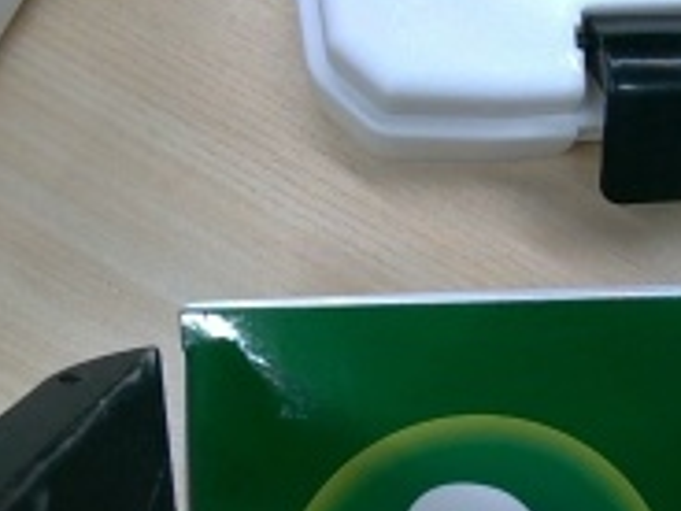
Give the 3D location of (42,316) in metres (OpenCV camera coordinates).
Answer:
(-0.066, 0.014, 0.189)

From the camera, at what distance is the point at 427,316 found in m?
0.107

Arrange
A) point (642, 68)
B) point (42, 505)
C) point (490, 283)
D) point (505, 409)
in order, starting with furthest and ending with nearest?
point (490, 283) > point (642, 68) > point (505, 409) > point (42, 505)

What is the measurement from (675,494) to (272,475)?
0.180 ft

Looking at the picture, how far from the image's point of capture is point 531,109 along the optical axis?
0.163 meters

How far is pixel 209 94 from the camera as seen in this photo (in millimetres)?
191

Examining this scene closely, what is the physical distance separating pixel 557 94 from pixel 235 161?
0.242ft

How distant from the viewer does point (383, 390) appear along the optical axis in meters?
0.107

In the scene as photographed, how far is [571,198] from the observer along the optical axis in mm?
182

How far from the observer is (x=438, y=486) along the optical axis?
0.105 m

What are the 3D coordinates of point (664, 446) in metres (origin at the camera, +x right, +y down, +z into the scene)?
(0.044, 0.026, 0.103)

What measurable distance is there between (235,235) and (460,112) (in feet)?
0.192

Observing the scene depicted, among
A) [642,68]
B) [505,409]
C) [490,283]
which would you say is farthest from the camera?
[490,283]

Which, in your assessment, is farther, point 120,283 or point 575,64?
point 120,283

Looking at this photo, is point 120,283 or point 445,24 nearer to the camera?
point 445,24

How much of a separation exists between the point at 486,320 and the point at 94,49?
12.7cm

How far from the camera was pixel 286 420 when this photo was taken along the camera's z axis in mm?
108

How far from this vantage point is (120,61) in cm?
19.4

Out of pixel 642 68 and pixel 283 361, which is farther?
pixel 642 68

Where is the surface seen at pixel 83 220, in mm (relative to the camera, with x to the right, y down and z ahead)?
(-57, -7, 191)

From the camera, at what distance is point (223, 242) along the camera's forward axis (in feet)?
0.615

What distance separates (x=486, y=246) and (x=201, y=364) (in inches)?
3.57
